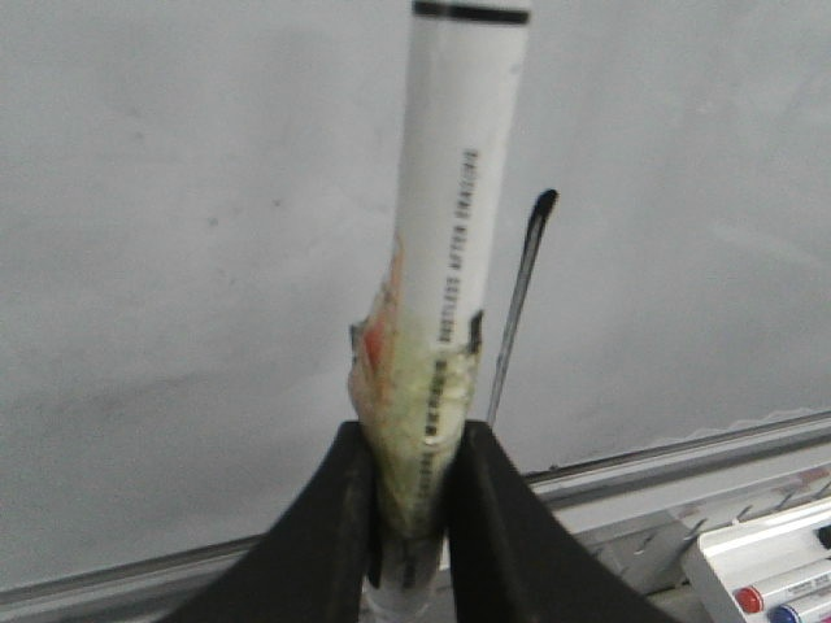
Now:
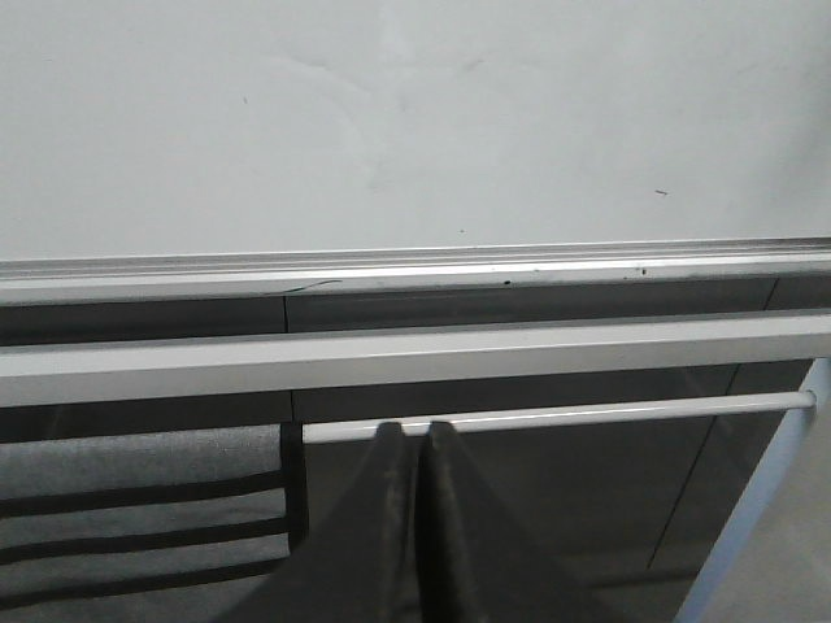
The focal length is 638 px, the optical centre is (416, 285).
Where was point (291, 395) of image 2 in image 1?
out of view
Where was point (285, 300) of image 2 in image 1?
out of view
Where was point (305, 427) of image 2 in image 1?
out of view
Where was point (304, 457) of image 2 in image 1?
out of view
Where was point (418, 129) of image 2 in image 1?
out of view
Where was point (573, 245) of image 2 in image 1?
out of view
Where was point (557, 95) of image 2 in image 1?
out of view
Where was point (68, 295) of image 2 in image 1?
out of view
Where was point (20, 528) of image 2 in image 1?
out of view
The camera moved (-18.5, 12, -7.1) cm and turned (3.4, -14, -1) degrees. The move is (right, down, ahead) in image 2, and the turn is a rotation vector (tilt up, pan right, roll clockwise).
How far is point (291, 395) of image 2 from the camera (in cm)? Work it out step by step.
Same point in image 1: out of view, so can't triangulate
Depth ~ 32.3 cm
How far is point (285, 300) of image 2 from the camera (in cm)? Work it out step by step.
Same point in image 1: out of view, so can't triangulate
Depth ~ 27.9 cm
